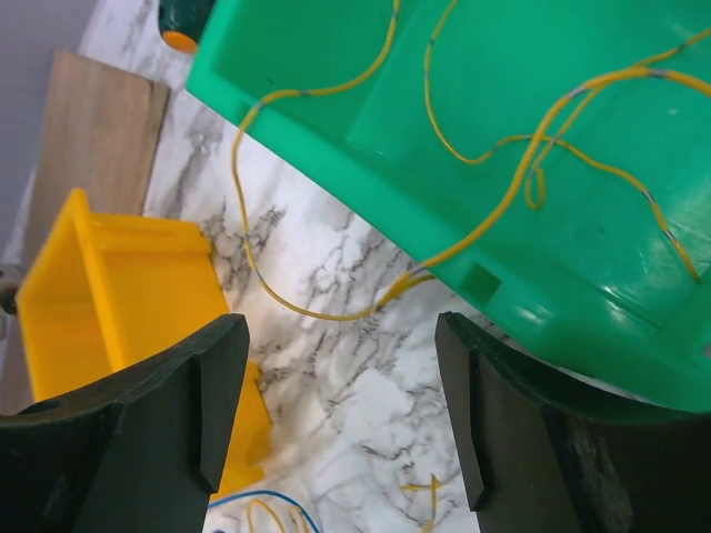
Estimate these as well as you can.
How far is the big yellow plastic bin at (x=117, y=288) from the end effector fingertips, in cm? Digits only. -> 13.9
